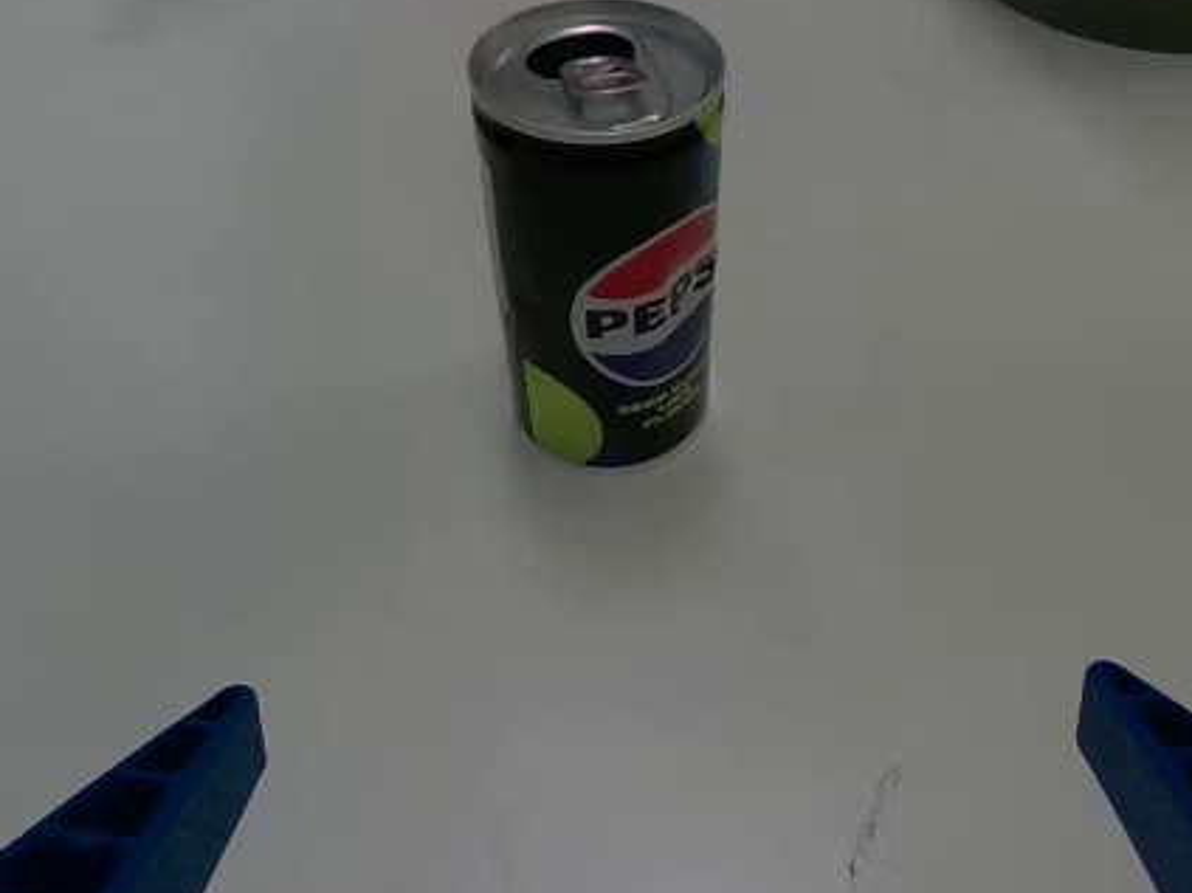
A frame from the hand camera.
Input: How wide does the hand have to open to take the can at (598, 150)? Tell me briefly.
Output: Close to 0.047 meters.
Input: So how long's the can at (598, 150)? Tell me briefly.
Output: 0.109 meters or so.
